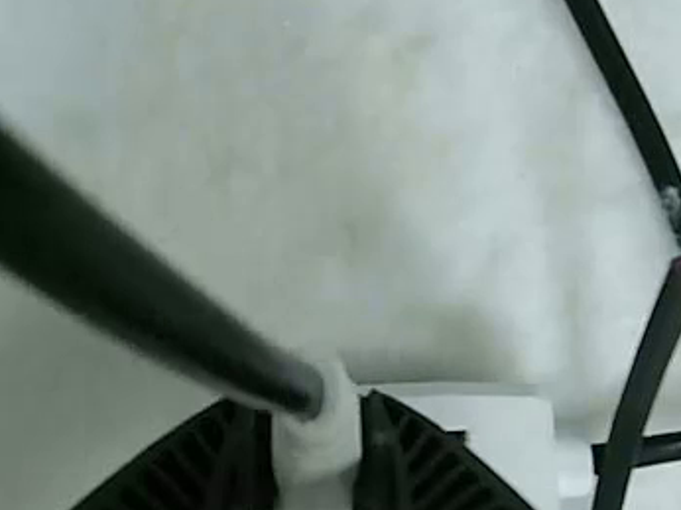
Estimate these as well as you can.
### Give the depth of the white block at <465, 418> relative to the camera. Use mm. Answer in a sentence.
The white block at <465, 418> sits 136 mm from the camera.

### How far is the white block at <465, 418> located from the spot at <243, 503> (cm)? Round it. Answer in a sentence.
Measured point to point, the white block at <465, 418> and the spot at <243, 503> are 4 cm apart.

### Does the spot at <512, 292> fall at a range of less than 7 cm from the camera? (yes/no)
no

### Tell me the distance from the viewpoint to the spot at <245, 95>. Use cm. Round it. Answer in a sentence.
The z-distance from the camera to the spot at <245, 95> is 14 cm.

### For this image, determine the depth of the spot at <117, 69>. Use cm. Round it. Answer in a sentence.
The z-distance from the camera to the spot at <117, 69> is 14 cm.

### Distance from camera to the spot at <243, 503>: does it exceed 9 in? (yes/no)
no

